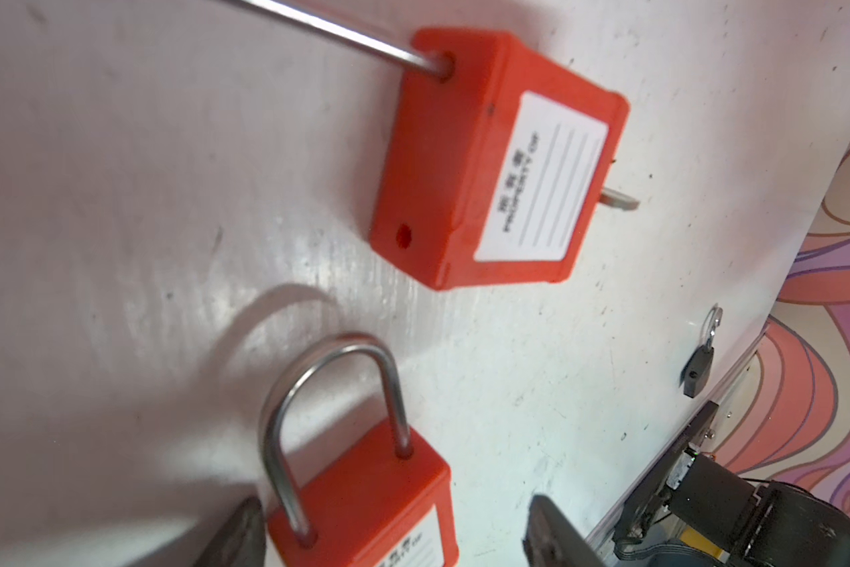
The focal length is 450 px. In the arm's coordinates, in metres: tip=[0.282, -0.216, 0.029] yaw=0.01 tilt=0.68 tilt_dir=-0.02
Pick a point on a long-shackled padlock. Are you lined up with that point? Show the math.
Long-shackled padlock: at (361, 529)
Where the gripper would land if lowered vertically: (371, 506)
Error right in the picture ~ -0.004 m
Error up in the picture ~ -0.002 m
Picture right, in the arm's axes = (cos(yaw), sin(yaw)) = (cos(0.01), sin(0.01)) = (1.000, 0.010)
Picture up, in the arm's axes = (-sin(yaw), cos(yaw)) = (-0.010, 1.000)
Move = error right * picture right + error up * picture up = -0.004 * (1.000, 0.010) + (-0.002) * (-0.010, 1.000) = (-0.004, -0.002) m
New position = tip + move = (0.282, -0.216) + (-0.004, -0.002) = (0.278, -0.218) m
Length of the move = sqrt((-0.004)**2 + (-0.002)**2) = 0.004 m
Lined up (within 0.02 m)? 0.004 < 0.02, so yes
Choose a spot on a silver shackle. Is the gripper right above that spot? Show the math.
Silver shackle: at (352, 341)
Where the gripper would land if lowered vertically: (371, 506)
Error right in the picture ~ 0.005 m, after correcting for the viewing angle (in raw pixels, the point is left of the landing spot)
Error up in the picture ~ 0.033 m
Picture right, in the arm's axes = (cos(yaw), sin(yaw)) = (cos(0.01), sin(0.01)) = (1.000, 0.010)
Picture up, in the arm's axes = (-sin(yaw), cos(yaw)) = (-0.010, 1.000)
Move = error right * picture right + error up * picture up = 0.005 * (1.000, 0.010) + 0.033 * (-0.010, 1.000) = (0.005, 0.033) m
New position = tip + move = (0.282, -0.216) + (0.005, 0.033) = (0.287, -0.183) m
Length of the move = sqrt(0.005**2 + 0.033**2) = 0.033 m
Lined up (within 0.02 m)? 0.033 >= 0.02, so no
